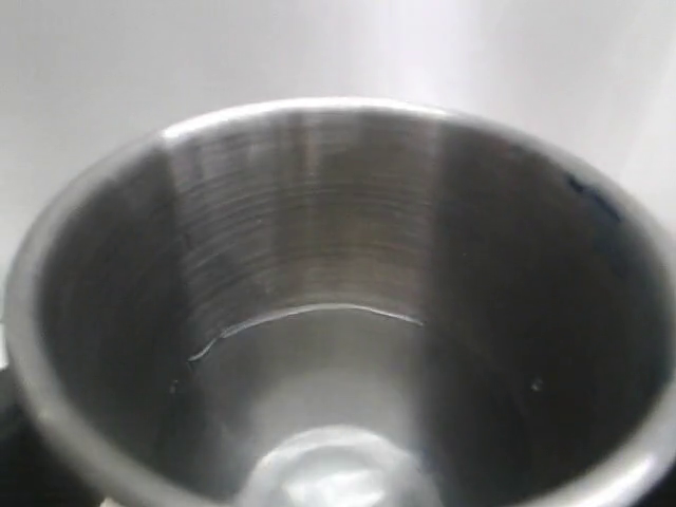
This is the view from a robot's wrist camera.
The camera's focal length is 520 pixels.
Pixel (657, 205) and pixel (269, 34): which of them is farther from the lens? pixel (657, 205)
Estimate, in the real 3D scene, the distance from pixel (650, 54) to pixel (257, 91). 151 millimeters
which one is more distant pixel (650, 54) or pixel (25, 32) pixel (650, 54)
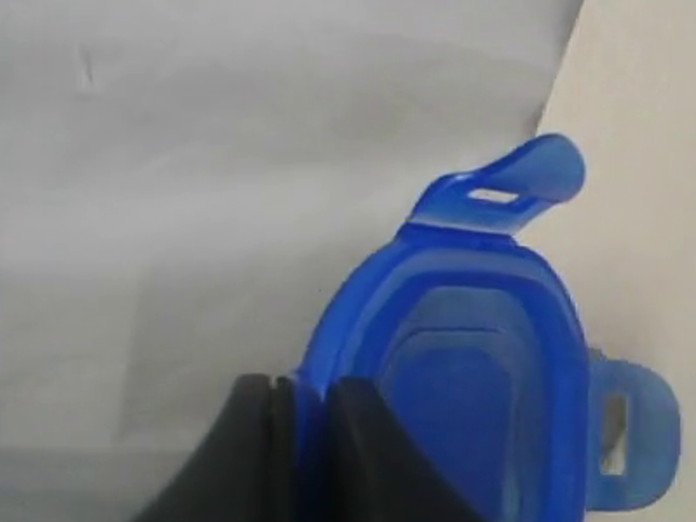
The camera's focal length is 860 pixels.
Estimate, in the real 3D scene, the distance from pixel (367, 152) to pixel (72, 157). 158 millimeters
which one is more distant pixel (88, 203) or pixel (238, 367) pixel (238, 367)
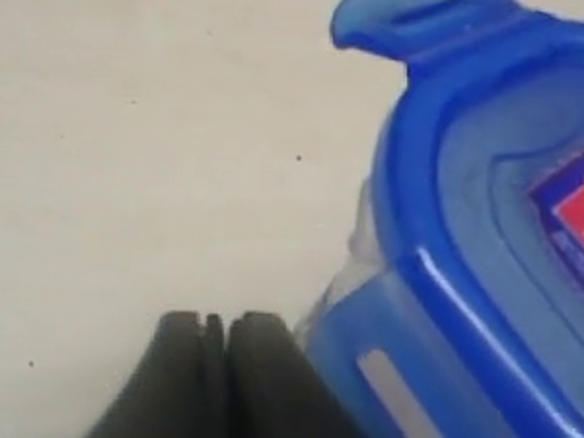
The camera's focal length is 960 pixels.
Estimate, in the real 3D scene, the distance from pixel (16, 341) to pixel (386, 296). 188 millimeters
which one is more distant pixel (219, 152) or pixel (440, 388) pixel (219, 152)
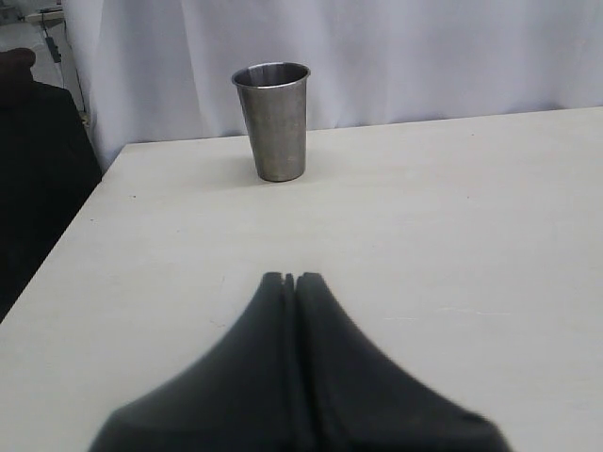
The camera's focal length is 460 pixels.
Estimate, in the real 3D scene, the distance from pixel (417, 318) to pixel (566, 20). 483 millimeters
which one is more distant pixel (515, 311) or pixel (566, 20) pixel (566, 20)
